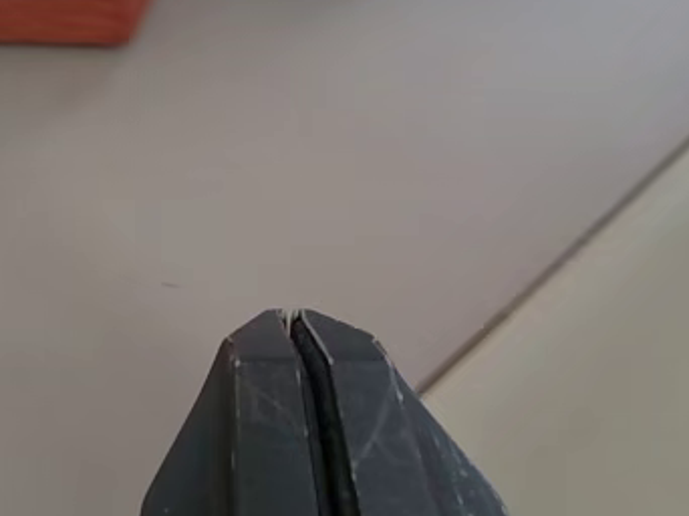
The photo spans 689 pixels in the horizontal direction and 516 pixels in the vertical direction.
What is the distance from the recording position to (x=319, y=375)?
0.076m

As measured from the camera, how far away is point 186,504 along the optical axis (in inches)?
2.51

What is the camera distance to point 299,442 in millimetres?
67

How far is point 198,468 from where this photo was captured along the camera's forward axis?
0.218 feet

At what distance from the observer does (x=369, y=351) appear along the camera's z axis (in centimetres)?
8.0

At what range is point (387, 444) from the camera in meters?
0.069
